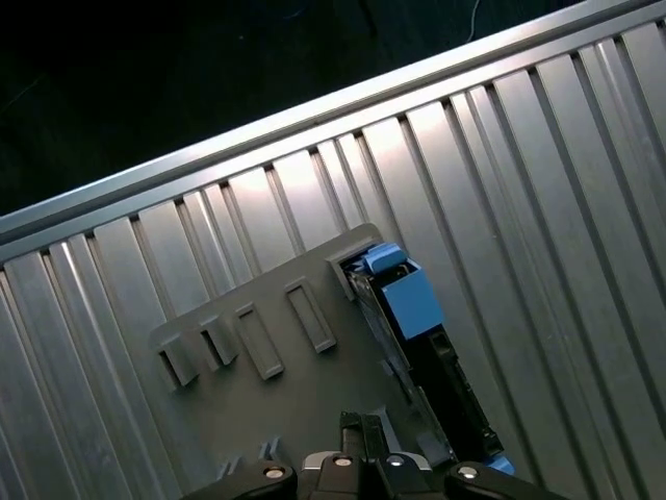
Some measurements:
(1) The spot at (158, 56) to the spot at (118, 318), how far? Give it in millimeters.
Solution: 1068 millimetres.
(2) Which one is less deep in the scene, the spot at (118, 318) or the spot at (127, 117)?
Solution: The spot at (118, 318).
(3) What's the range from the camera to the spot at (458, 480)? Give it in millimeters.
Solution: 102 millimetres.
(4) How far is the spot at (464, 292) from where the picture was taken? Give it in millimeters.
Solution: 345 millimetres.
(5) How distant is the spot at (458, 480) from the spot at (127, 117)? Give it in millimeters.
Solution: 1296 millimetres.
